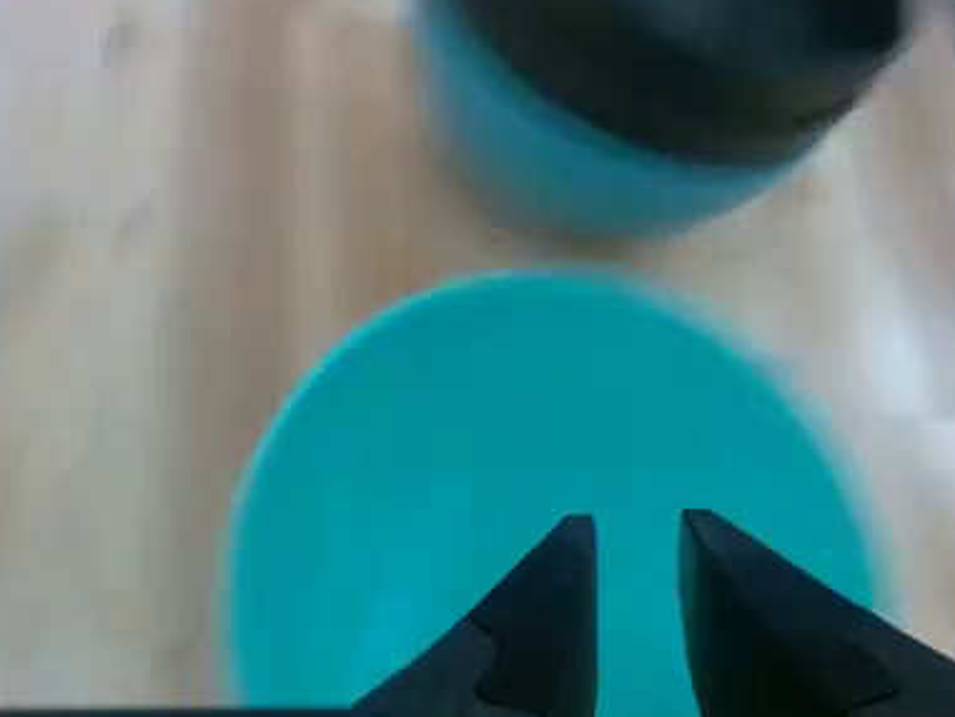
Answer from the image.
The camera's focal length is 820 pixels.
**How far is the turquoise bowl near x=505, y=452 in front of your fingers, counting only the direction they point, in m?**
0.117 m

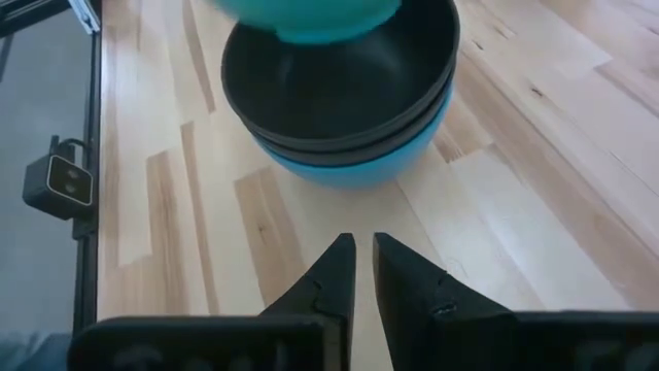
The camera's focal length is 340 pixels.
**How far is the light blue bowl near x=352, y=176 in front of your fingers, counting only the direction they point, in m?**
0.099 m

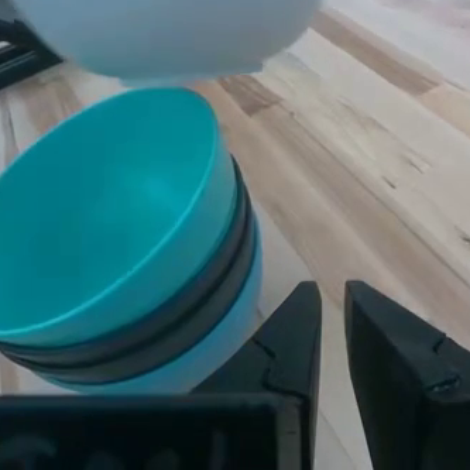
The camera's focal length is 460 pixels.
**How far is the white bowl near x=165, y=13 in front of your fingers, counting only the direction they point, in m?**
0.082 m

